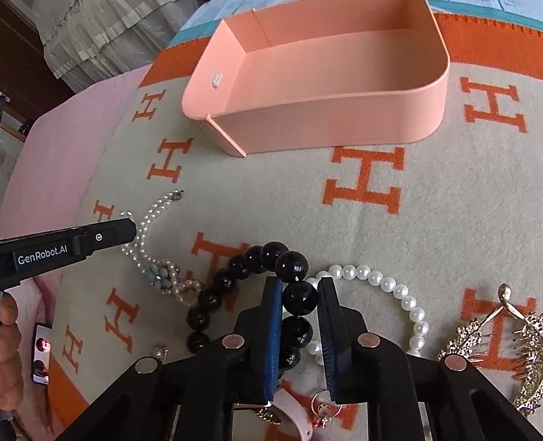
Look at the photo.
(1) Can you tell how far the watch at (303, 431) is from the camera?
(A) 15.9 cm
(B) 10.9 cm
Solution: B
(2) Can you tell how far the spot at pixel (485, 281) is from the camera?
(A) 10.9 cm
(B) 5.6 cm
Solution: A
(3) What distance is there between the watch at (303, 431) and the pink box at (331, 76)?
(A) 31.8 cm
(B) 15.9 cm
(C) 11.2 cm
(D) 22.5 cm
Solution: D
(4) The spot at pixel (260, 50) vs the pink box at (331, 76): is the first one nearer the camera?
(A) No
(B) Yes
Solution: A
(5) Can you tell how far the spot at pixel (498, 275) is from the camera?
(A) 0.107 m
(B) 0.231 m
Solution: A
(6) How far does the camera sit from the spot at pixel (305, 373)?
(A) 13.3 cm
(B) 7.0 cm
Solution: A
